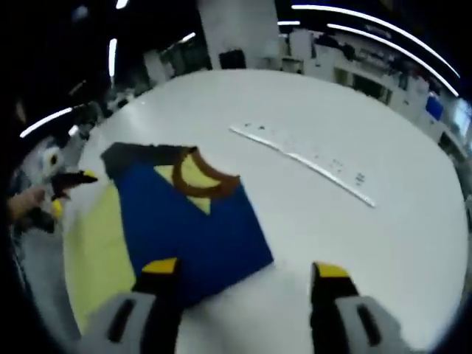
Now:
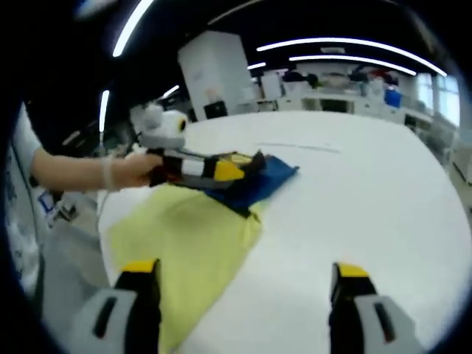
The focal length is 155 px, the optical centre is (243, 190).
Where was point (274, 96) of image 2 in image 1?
[303, 56]
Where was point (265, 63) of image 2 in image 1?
[298, 22]
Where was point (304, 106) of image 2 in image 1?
[333, 76]
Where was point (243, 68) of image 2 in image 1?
[272, 23]
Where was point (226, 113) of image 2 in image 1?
[244, 65]
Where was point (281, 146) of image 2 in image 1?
[275, 154]
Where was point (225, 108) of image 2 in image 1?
[244, 58]
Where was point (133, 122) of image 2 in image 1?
[147, 67]
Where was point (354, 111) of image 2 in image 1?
[389, 102]
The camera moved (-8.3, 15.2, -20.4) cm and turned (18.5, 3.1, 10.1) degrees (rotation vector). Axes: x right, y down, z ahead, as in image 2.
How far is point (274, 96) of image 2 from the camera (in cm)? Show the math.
Same point in image 1: (303, 56)
Lens distortion: too large to triangulate
Estimated depth ≈ 210.0 cm
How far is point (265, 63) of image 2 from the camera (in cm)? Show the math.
Same point in image 1: (298, 22)
Lens distortion: too large to triangulate
Estimated depth ≈ 392.5 cm
